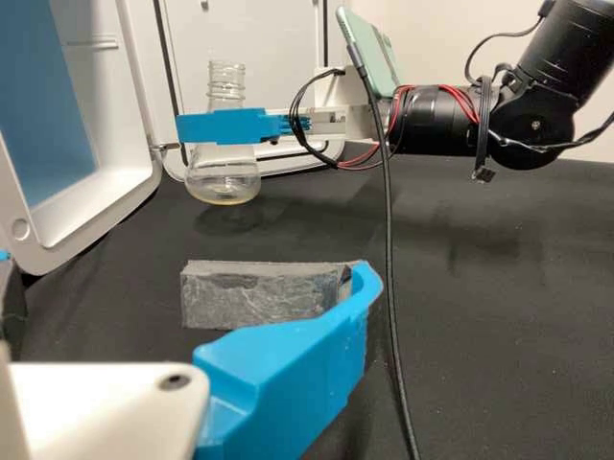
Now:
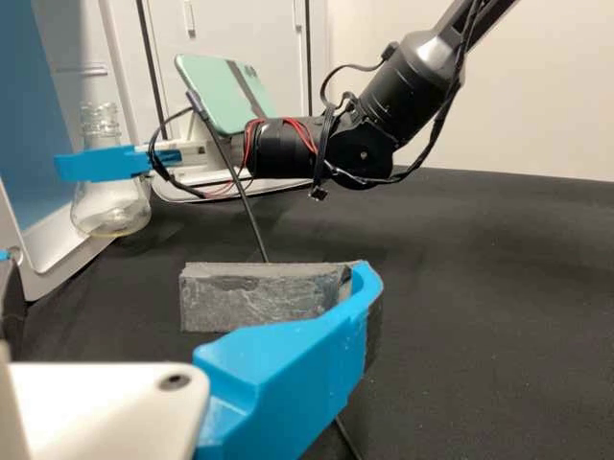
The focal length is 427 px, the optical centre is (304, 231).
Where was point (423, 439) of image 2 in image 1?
[442, 427]
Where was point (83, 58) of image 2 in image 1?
[95, 31]
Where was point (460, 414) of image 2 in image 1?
[482, 402]
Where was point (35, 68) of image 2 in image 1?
[46, 40]
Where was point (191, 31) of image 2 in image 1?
[204, 3]
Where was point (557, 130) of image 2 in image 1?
[588, 111]
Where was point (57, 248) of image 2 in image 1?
[65, 224]
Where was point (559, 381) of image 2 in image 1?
[591, 371]
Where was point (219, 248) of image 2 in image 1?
[230, 228]
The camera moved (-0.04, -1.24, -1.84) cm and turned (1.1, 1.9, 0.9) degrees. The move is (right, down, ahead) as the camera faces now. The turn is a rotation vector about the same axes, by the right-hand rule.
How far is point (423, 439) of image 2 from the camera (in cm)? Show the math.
Match in image 1: (442, 427)
Lens distortion: small
Corrected for the turn = (442, 427) rotated by (-1.1, -1.9, -0.9) degrees = (431, 433)
Shift in x = 431 − 423 = 8 px, too small to triangulate
Depth by eye ≈ 27.4 cm
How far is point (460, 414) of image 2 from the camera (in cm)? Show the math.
Match in image 1: (482, 402)
Lens distortion: small
Corrected for the turn = (482, 402) rotated by (-1.1, -1.9, -0.9) degrees = (470, 407)
Shift in x = 470 − 460 = 10 px
Pixels from centre = 470 − 304 = 166 px
Depth = (focal length × move right − pixels from centre × move ahead) / shift = (427 × (-0.04) − 166 × (-1.84)) / 10 = (-17.08 − (-305.44)) / 10 = 288.36 / 10 = 28.8 cm
